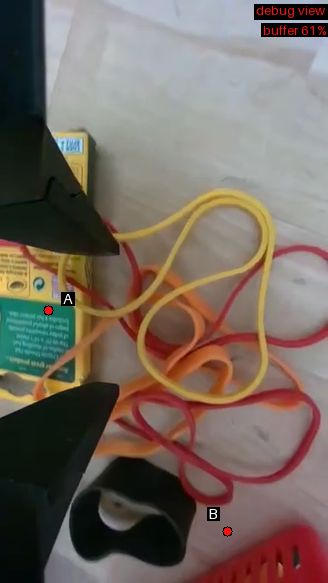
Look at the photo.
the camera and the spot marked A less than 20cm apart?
yep
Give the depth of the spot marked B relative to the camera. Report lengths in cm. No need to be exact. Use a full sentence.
In this image, the depth of the spot marked B is roughly 12cm.
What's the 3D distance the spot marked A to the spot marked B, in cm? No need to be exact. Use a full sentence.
A string stretched from the spot marked A to the spot marked B would measure 12cm.
